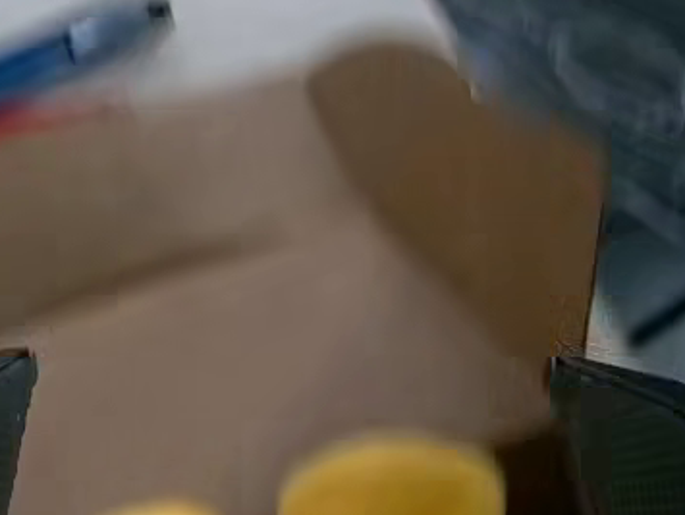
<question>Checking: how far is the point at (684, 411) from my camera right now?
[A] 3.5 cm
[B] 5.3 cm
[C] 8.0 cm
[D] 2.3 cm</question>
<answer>[C]</answer>
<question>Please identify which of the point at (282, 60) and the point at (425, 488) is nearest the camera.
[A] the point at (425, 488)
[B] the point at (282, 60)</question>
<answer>[A]</answer>
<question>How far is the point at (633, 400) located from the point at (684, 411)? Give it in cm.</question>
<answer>0.8 cm</answer>
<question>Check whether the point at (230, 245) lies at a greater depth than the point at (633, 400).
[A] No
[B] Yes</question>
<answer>[B]</answer>
